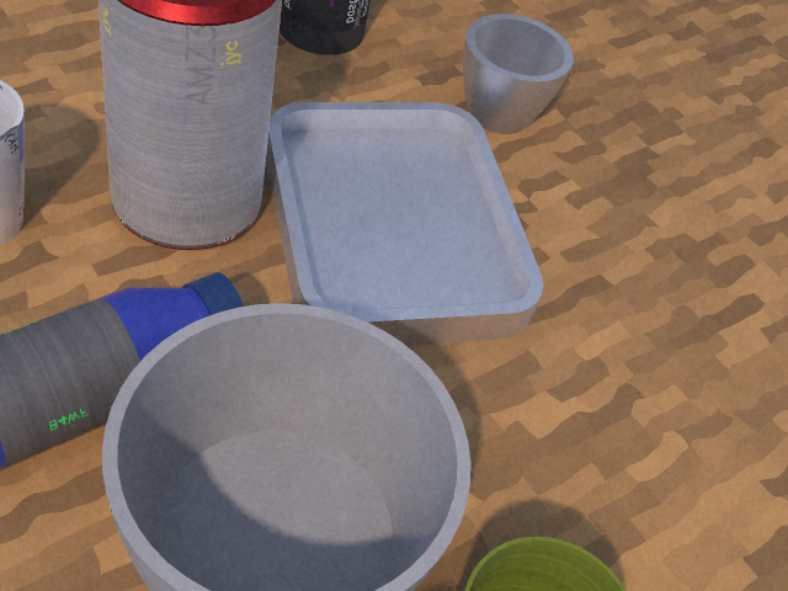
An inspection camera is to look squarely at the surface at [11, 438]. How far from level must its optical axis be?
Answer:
18°
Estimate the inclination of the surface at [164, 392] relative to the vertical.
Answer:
8°
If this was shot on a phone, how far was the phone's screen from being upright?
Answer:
49°
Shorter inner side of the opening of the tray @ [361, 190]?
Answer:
0.09 m
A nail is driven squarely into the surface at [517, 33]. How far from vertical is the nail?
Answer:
83°
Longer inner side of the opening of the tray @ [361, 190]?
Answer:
0.12 m
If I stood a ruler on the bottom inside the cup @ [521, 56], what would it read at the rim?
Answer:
0.04 m
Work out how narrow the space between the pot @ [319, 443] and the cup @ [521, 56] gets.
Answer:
0.19 m
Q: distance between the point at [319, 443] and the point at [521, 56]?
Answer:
0.26 m
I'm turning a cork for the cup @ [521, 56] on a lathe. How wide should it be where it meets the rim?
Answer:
0.05 m
